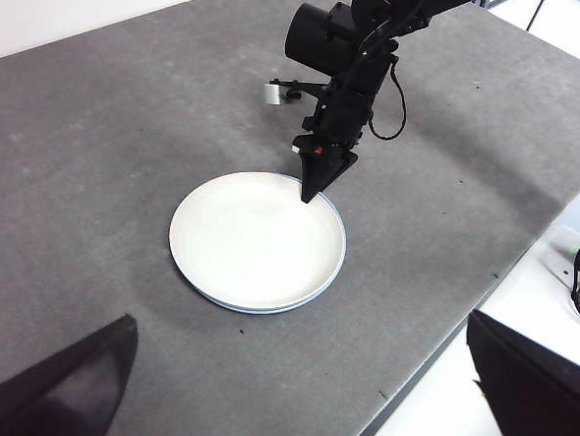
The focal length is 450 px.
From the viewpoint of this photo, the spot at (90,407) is 102 millimetres away.
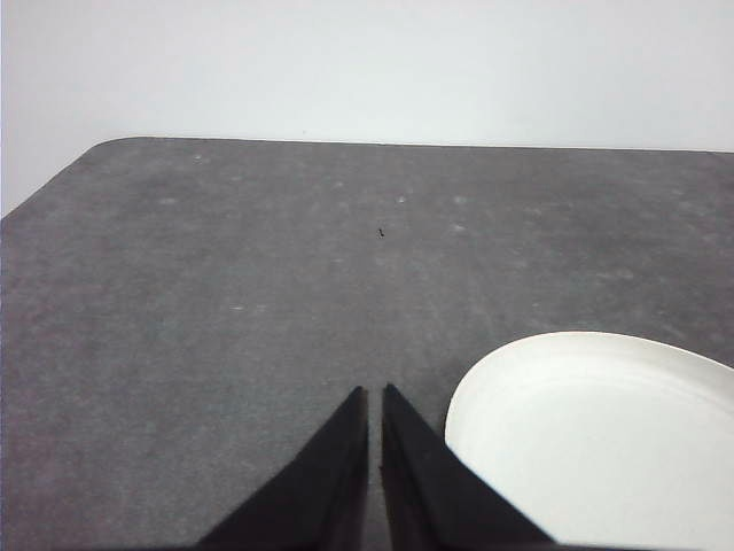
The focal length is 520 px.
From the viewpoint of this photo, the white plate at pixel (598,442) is 282 millimetres away.
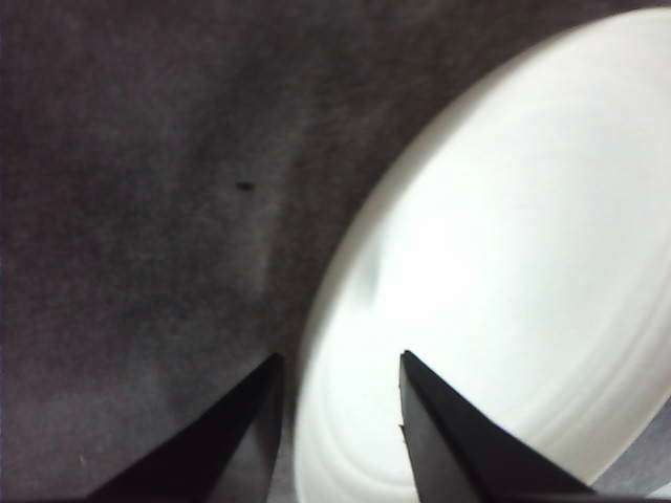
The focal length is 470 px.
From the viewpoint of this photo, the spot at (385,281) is 135 millimetres away.
